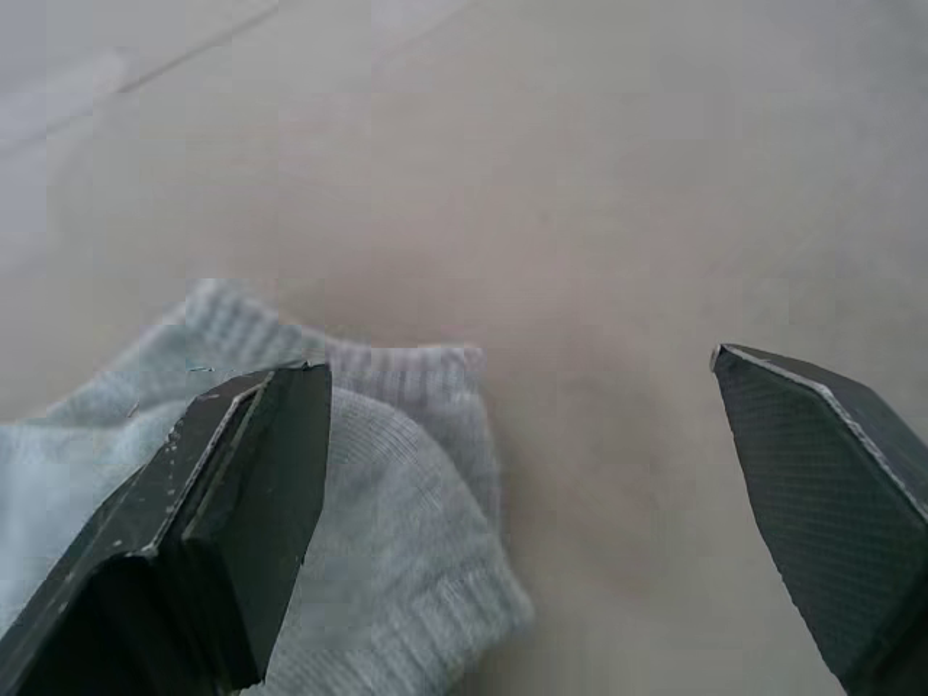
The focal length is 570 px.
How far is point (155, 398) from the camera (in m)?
0.12
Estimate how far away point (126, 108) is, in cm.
19.1
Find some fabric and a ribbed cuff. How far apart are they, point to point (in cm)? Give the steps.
Fabric: at (408, 590), depth ≈ 10.8 cm
Ribbed cuff: at (239, 326), depth ≈ 12.5 cm
Offset in the image plane ≈ 6.4 cm
Depth offset = 12.5 - 10.8 = 1.7 cm
Straight-line distance = √(offset in the image plane² + depth offset²) = √(6.4² + 1.7²) = 6.6 cm
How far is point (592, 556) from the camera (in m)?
0.12
